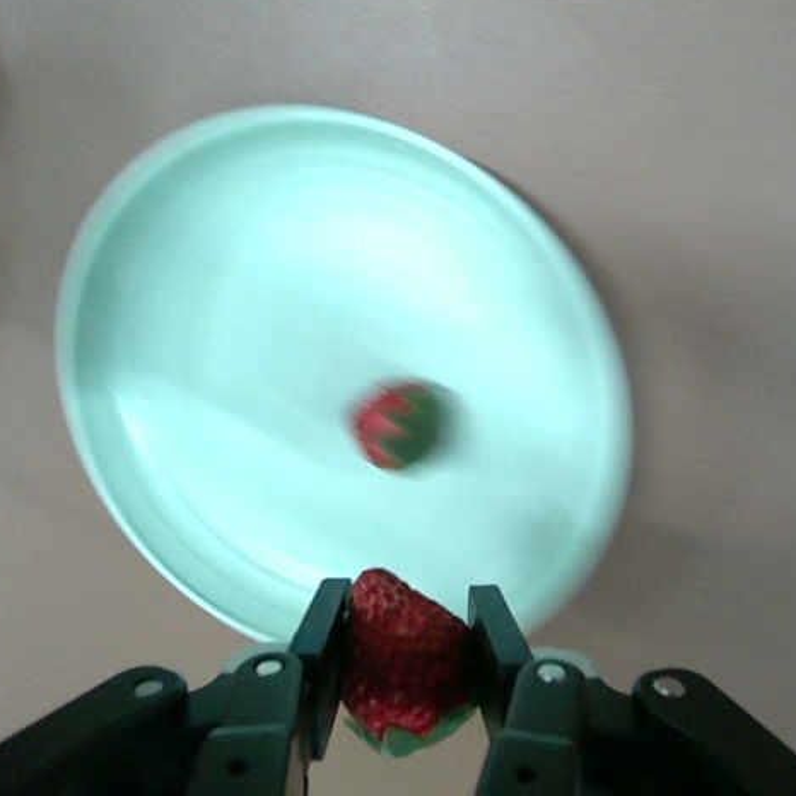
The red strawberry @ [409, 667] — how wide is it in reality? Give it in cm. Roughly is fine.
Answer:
3 cm
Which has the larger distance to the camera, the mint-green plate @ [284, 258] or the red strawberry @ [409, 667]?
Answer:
the mint-green plate
